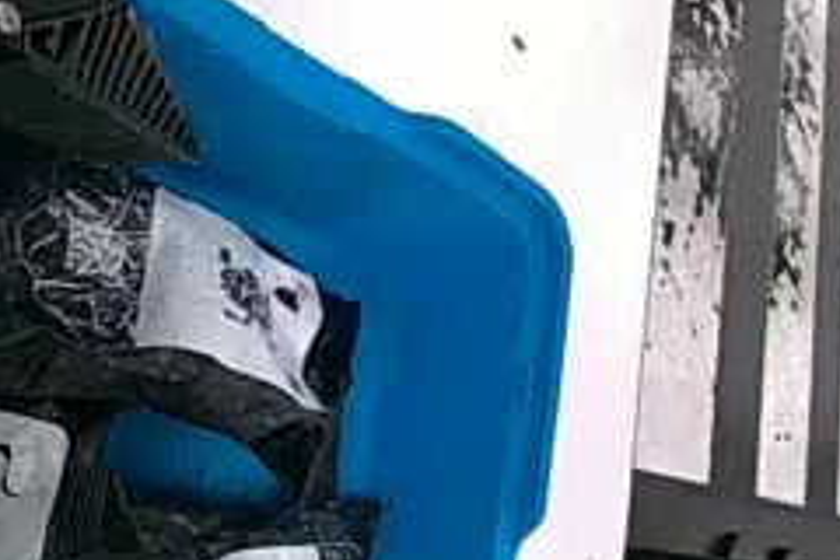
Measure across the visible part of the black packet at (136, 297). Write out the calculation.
True size ≈ 5.9 cm
Endpoints: (101, 402), (172, 193)
Size in pixels = √((172 − 101)² + (402 − 193)²) = 221 px
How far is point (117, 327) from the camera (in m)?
0.185
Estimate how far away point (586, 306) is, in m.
0.418
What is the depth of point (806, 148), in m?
2.777
